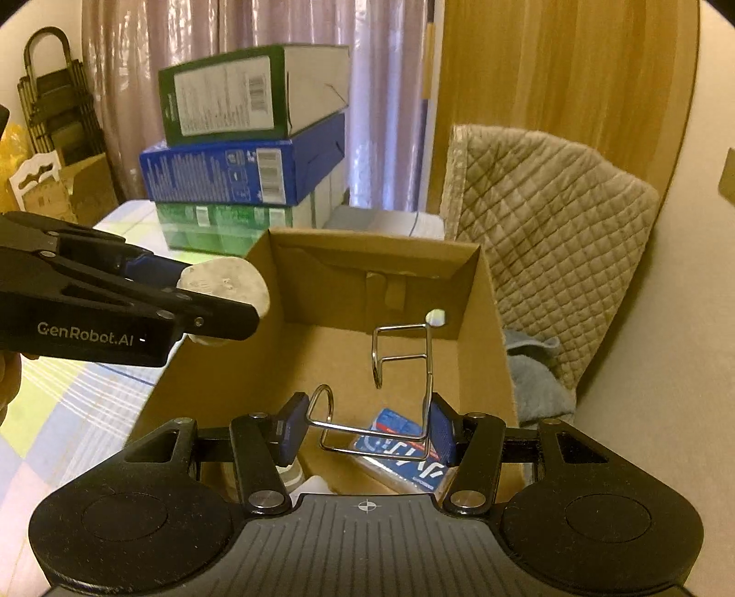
Does pixel (172, 198) lie beyond 90 cm of the camera? (Y/N) N.
From the camera's point of view, which is nearer: pixel (323, 194) or pixel (359, 436)? pixel (359, 436)
Check if pixel (163, 104) is closer to camera than pixel (654, 288). (Y/N) Y.
depth of pixel (167, 98)
[cm] Leave out the unit. 34
Say the depth of pixel (220, 51). [cm] Leave out the unit. 101
